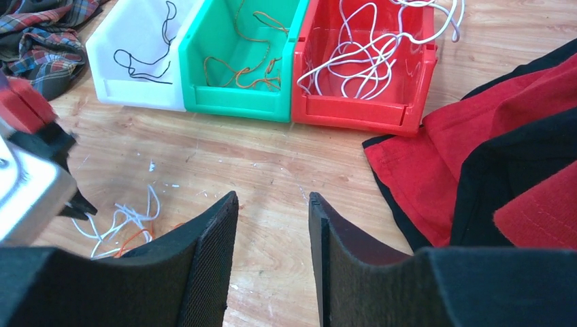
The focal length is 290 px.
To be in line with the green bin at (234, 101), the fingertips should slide 4.8 cm left.
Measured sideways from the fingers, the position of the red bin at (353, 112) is 6.9 cm right.
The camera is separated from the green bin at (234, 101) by 30.4 cm.
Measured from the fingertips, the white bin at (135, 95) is 26.7 cm away.
